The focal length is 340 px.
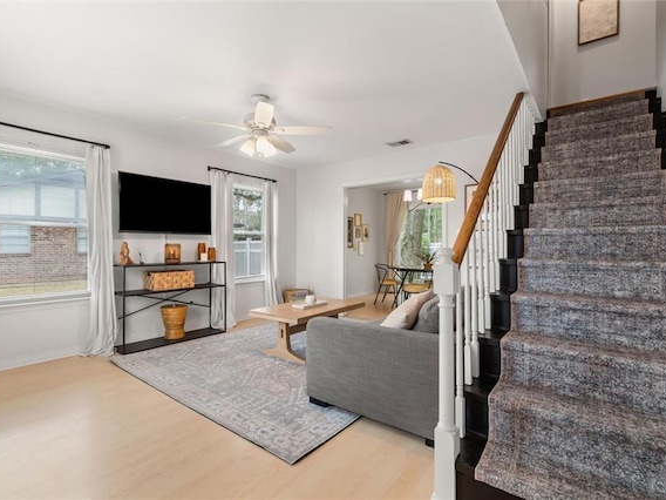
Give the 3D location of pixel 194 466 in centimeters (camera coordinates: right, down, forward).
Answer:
(-78, 121, 190)

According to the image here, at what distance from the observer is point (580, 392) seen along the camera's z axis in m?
1.62

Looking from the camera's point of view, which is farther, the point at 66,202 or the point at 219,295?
the point at 219,295

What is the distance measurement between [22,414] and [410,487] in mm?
2725

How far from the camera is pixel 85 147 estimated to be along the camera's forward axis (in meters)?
3.86

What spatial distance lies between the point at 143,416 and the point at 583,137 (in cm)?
438

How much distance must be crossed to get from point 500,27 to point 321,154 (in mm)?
3417

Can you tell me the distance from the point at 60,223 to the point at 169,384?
2271mm

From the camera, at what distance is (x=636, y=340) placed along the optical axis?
1.71 meters

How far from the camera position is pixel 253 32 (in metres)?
2.35

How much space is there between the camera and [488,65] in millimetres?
2777

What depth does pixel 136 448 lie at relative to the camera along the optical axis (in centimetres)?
205

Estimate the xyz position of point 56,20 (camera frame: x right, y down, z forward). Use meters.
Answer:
(-1.81, -1.50, 2.22)

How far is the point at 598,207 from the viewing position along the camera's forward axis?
8.02 feet

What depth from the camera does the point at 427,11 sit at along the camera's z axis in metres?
2.16

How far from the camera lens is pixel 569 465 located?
1.43m

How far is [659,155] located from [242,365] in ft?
12.7

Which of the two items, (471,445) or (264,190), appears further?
(264,190)

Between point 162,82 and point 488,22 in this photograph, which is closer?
point 488,22

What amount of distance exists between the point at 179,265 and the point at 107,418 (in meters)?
2.58

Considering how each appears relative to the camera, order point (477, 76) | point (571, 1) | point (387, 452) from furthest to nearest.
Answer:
point (571, 1) > point (477, 76) > point (387, 452)

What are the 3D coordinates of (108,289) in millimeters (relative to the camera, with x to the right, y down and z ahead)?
(-2609, 455, 3939)

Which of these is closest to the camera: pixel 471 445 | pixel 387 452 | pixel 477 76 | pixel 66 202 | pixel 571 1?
pixel 471 445
